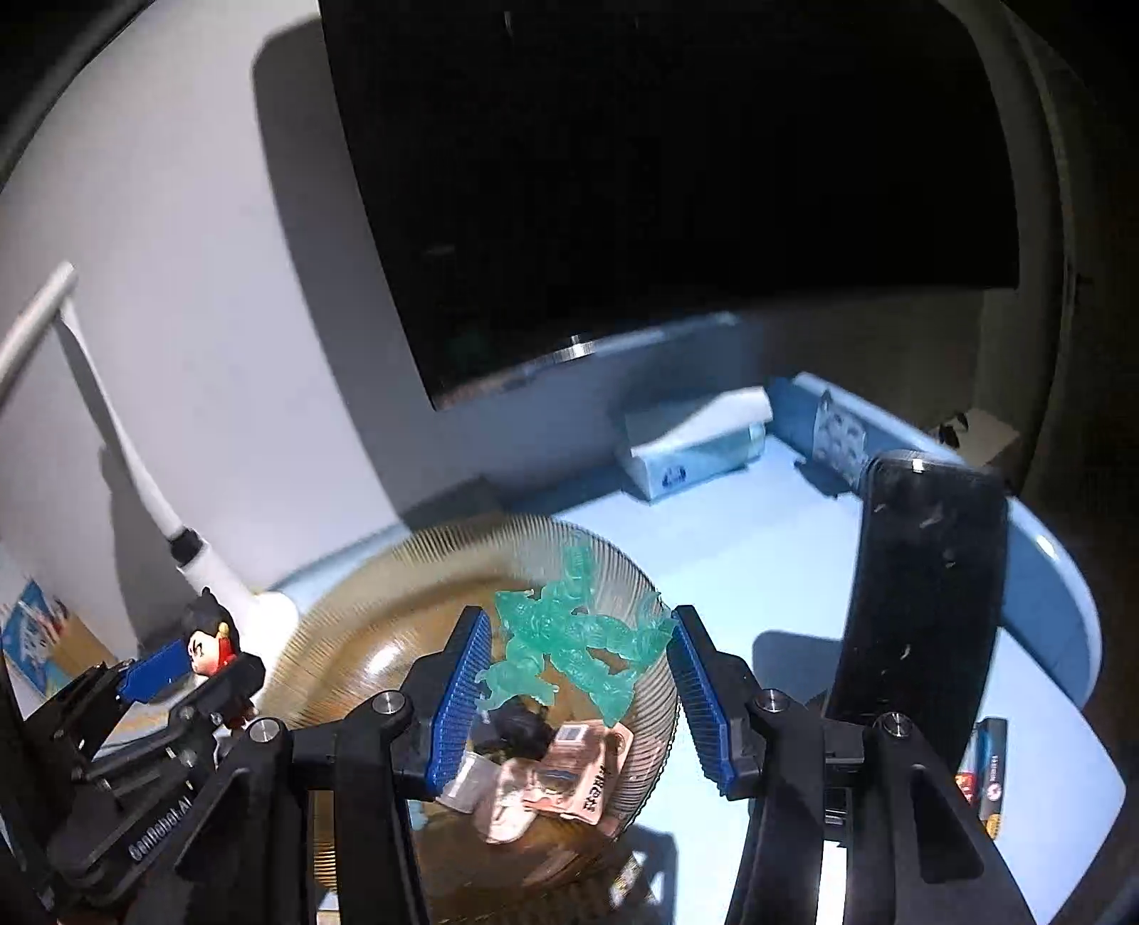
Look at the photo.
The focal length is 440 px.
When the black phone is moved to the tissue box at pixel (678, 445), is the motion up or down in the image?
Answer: up
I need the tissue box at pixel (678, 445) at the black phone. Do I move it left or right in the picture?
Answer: right
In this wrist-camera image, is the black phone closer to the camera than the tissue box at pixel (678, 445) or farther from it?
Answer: closer
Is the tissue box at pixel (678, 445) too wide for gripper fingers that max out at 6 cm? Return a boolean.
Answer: true
